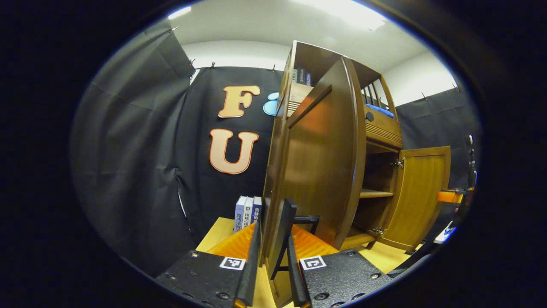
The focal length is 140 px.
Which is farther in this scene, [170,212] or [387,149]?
[170,212]

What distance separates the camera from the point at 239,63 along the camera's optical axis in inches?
39.45

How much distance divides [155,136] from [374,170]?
127.0 cm

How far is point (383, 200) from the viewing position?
18.54 inches

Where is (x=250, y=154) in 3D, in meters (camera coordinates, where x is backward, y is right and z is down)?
(-0.857, -0.138, -0.015)

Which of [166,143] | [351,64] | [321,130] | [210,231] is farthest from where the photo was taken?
[166,143]

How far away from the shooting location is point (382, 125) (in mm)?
414

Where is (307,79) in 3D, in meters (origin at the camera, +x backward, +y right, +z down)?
(-0.591, 0.184, -0.453)

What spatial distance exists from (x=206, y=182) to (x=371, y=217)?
3.466 feet

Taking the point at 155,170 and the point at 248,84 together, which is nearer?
the point at 155,170

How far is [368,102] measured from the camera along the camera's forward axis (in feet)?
2.249

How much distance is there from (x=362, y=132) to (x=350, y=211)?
0.223 feet

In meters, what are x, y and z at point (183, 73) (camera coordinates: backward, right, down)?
(-0.746, -0.733, -0.776)

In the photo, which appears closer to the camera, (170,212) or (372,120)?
(372,120)

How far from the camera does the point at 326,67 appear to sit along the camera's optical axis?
0.638 m

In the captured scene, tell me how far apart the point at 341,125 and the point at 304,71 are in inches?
27.56

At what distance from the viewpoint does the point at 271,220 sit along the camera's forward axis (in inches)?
12.60

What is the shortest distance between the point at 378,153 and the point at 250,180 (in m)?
0.791

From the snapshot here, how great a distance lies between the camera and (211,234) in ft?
1.713

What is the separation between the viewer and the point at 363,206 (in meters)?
0.611

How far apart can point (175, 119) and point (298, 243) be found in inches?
39.87

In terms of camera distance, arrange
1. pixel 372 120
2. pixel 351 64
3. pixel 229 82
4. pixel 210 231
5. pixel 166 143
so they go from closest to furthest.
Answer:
pixel 351 64, pixel 372 120, pixel 210 231, pixel 166 143, pixel 229 82

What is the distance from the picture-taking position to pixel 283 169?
1.060 feet
